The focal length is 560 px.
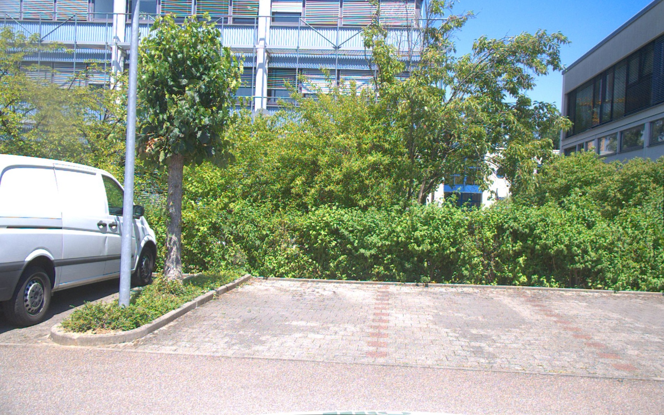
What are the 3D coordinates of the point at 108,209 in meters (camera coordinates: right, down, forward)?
(-3.36, 0.08, 8.19)

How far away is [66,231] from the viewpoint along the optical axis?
6.98m

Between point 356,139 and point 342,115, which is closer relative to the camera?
point 356,139

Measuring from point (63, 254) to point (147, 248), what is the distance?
2683mm

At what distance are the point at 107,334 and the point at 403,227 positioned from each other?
583 centimetres

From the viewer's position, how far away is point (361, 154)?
11.6 meters

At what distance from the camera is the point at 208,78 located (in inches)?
299

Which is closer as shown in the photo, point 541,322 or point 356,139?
point 541,322

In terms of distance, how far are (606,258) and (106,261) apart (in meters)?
8.40

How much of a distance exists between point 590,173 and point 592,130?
8001mm

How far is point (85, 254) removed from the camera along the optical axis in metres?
7.43

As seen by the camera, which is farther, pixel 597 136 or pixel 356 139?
pixel 597 136

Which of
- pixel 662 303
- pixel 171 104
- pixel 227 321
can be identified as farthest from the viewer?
pixel 662 303

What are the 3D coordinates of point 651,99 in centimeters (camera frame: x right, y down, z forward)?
(1288, -409, 2292)

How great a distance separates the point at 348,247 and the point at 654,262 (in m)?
5.60

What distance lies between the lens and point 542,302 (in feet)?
28.3

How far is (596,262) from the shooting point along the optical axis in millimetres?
10052

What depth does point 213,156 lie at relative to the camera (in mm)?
8005

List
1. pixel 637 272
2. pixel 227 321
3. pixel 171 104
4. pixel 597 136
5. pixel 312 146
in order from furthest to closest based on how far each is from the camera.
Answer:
1. pixel 597 136
2. pixel 312 146
3. pixel 637 272
4. pixel 171 104
5. pixel 227 321

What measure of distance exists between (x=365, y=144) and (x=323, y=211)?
69.1 inches

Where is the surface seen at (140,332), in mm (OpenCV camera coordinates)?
(-2050, 1276, 5806)

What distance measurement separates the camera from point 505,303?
28.1 feet

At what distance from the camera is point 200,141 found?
26.3 feet
